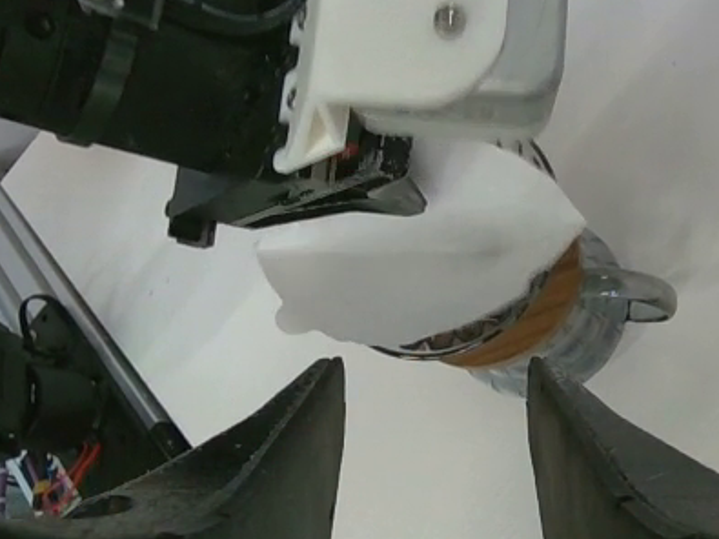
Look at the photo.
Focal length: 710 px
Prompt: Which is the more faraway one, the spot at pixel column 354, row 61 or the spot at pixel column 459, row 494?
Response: The spot at pixel column 459, row 494

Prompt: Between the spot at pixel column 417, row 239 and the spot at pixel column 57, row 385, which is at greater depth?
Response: The spot at pixel column 57, row 385

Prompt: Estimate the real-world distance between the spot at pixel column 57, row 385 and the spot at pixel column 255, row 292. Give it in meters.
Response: 0.153 meters

